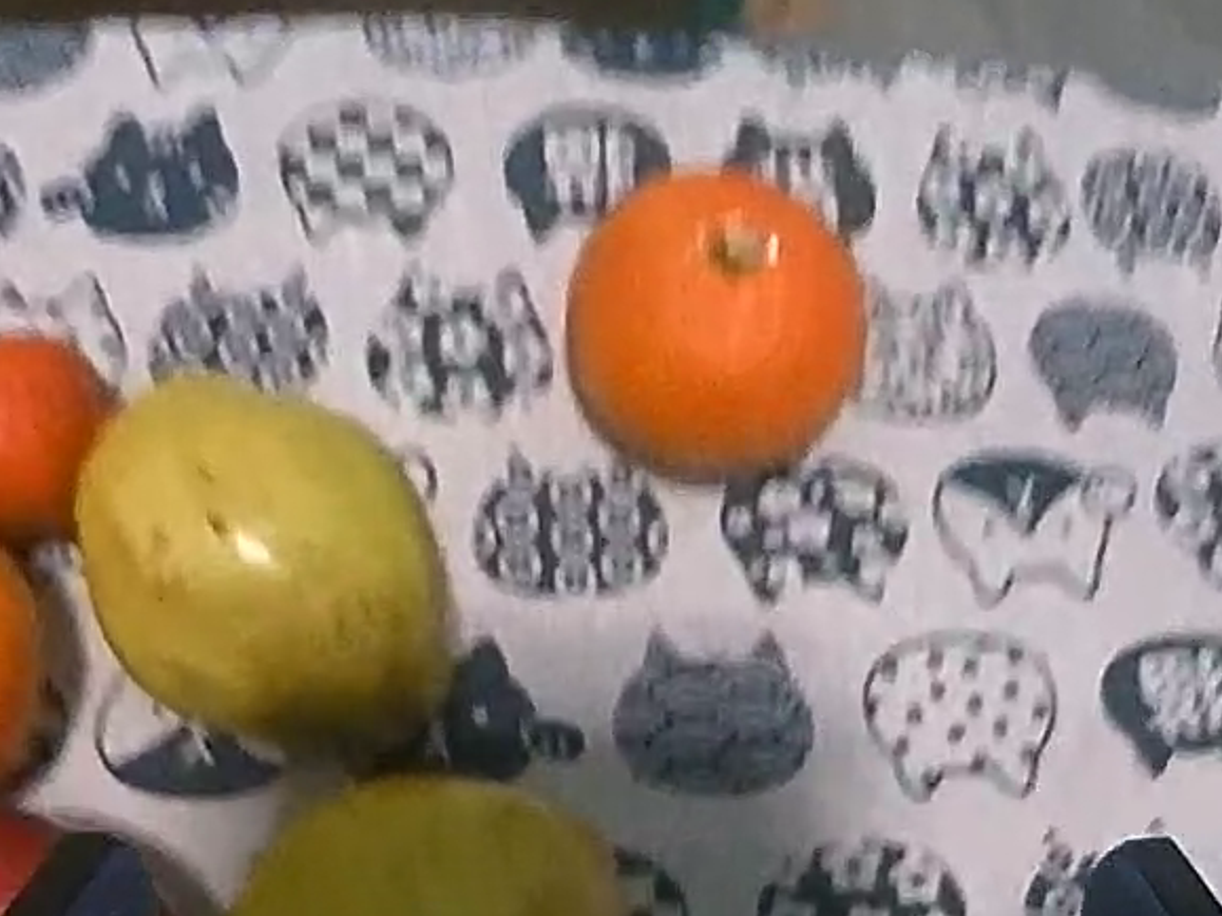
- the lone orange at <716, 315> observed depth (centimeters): 24.8
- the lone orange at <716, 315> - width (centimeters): 6.1
